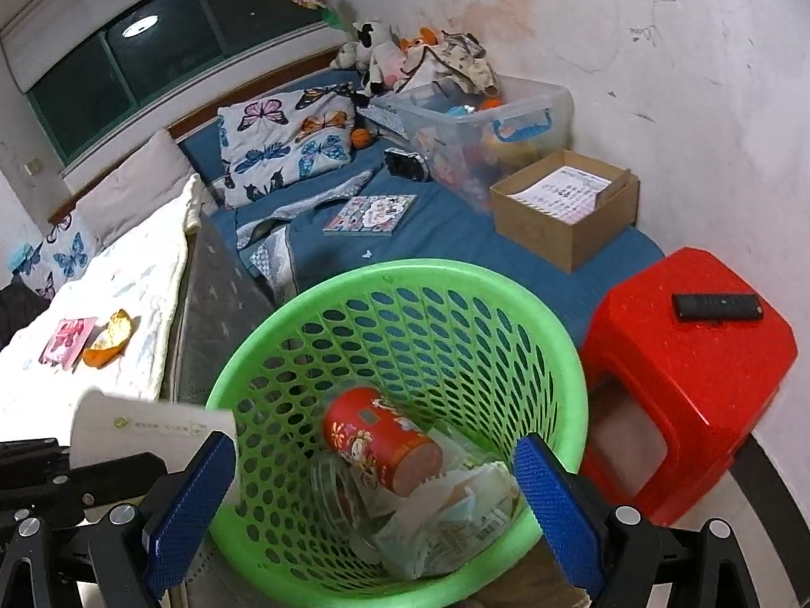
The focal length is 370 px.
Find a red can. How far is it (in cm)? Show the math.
Location: (378, 440)
Edge pixels: (357, 468), (404, 416)
Apparent span = sqrt((404 - 357)**2 + (468 - 416)**2) = 70 px
True span ~ 6.1 cm
Depth = focal length * true span / apparent span = 370 * 6.1 / 70 = 32.2 cm
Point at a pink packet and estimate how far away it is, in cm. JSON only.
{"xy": [67, 340], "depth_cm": 33.4}
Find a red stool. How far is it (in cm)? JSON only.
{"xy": [687, 379], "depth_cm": 31.6}
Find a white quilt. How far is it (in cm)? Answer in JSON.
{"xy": [142, 282], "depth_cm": 40.4}
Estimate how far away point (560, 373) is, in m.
0.20
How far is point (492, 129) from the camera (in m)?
0.65
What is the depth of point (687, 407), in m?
0.30
